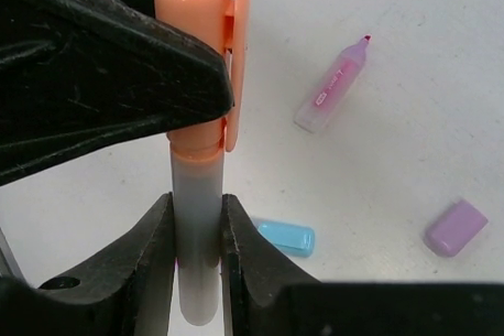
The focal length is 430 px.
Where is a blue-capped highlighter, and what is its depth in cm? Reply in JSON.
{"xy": [295, 239], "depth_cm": 34.4}
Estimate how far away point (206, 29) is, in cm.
8.7
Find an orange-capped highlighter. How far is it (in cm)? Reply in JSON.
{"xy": [194, 1], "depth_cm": 8.3}
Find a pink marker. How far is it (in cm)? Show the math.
Pixel: (317, 109)
Endpoints: (304, 128), (370, 37)
Apparent size = √((370 − 304)² + (128 − 37)²) = 112 px
True size ≈ 10.4 cm
Depth = focal length × true size ÷ apparent size = 430 × 10.4 ÷ 112 = 39.9 cm
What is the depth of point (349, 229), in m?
0.350
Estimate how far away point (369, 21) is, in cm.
40.2
